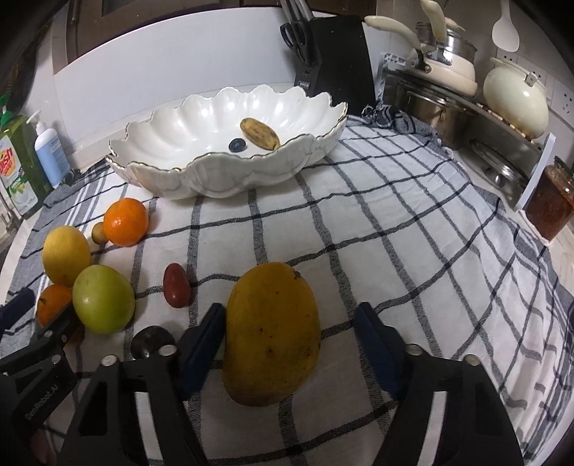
Looking through the camera, the spot at pixel (255, 271) is about 11.5 centimeters away.
Seen from the camera, the spot at pixel (204, 146) lies further off than the spot at pixel (373, 187) by about 5.2 centimeters.
The distance between the lens and the spot at pixel (172, 113) is 26.7 centimeters.
Measured from the camera, the spot at pixel (282, 286) is 10.7 centimeters away.
Along the camera's viewing axis, the spot at pixel (363, 400) is 9.8 centimeters out.
The spot at pixel (148, 340) has a depth from the camera of 9.8 centimeters.
Measured in 3D, the distance from the spot at pixel (172, 113) to the spot at pixel (373, 187) is 31.7 centimeters.
